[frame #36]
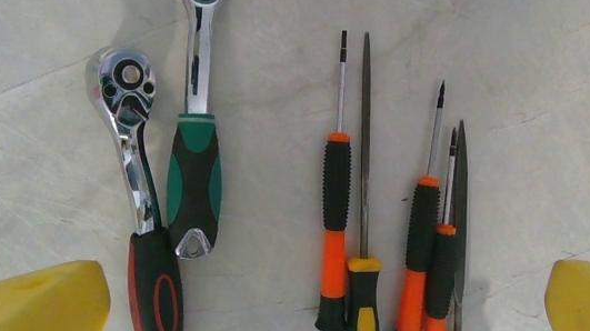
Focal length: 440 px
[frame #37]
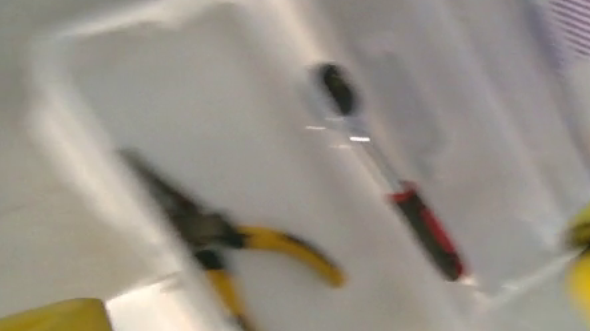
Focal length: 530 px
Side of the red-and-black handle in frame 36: left.
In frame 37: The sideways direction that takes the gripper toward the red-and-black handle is right.
